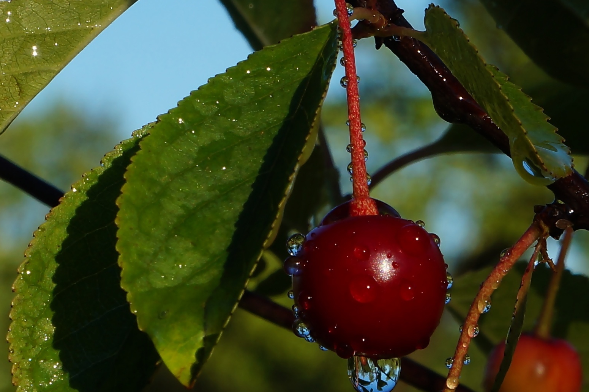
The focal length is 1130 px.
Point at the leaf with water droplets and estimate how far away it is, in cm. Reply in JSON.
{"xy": [215, 193], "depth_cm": 11.6}
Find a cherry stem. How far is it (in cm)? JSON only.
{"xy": [466, 340], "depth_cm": 11.5}
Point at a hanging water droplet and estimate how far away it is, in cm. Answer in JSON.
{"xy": [373, 375], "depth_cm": 13.3}
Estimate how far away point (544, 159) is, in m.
0.110
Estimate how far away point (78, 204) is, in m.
0.132
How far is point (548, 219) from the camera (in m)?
0.124
